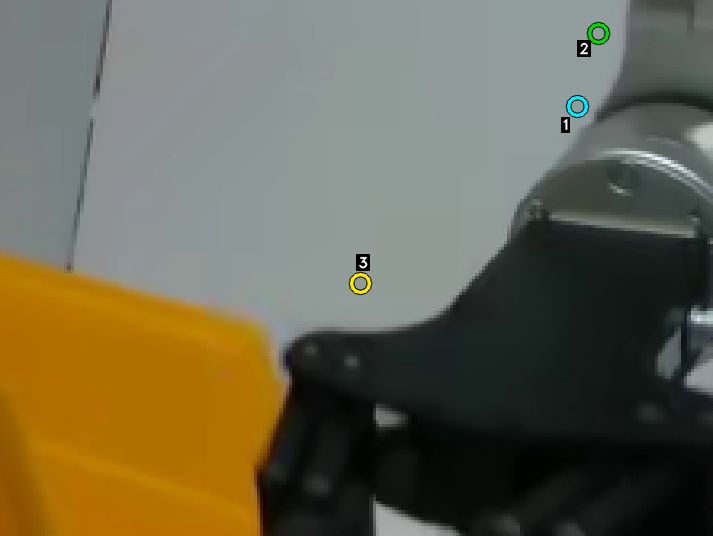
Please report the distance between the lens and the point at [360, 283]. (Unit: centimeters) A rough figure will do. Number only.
96
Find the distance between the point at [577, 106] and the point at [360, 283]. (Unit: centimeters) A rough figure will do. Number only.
16
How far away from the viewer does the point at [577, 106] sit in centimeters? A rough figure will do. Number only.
91
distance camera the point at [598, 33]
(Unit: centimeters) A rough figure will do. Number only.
90
